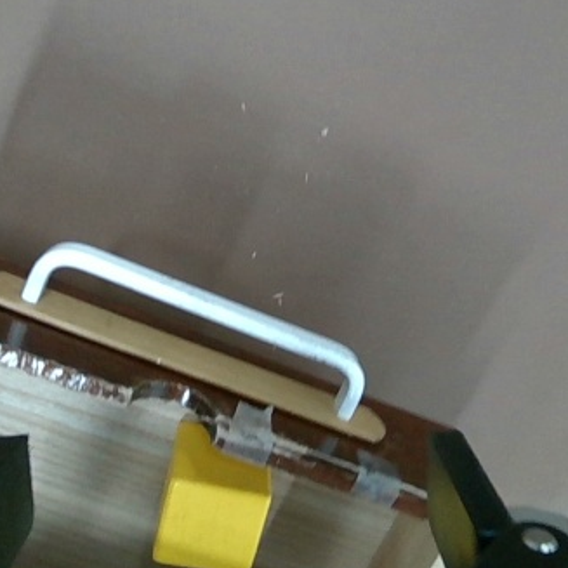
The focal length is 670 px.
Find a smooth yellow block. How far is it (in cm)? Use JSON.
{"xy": [219, 494], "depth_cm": 31.3}
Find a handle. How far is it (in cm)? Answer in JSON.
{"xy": [150, 284], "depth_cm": 30.5}
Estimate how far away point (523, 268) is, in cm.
47.4
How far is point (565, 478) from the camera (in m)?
0.527
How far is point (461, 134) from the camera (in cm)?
44.5
